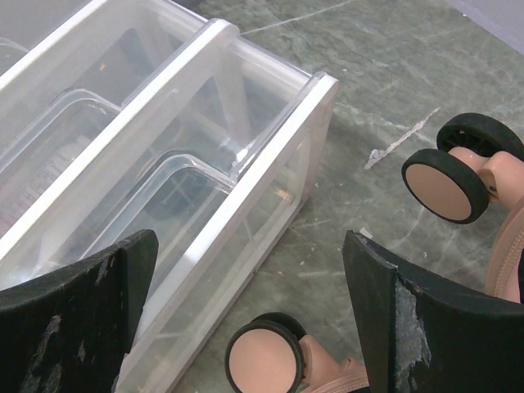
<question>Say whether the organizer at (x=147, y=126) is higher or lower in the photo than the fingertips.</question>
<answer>higher</answer>
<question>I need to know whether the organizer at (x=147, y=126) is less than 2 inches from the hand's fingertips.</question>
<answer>nope</answer>
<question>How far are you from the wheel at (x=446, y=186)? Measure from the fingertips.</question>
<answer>131 millimetres</answer>
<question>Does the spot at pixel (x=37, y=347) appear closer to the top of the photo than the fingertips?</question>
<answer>nope</answer>
